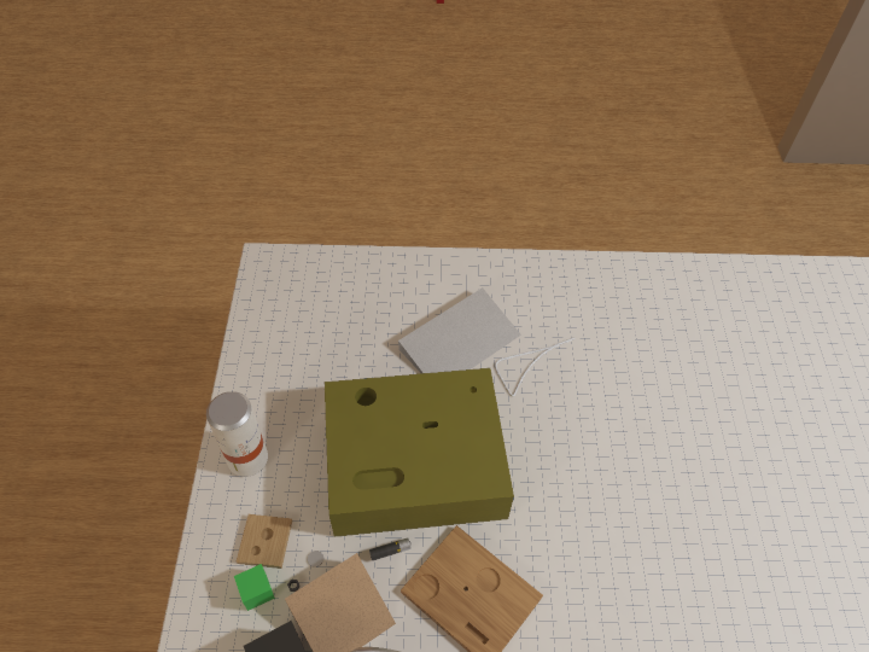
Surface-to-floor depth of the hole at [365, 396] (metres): 0.02
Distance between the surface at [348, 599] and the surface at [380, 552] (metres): 0.07
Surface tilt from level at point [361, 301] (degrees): 0
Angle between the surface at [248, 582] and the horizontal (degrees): 0
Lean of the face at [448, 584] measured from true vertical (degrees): 90
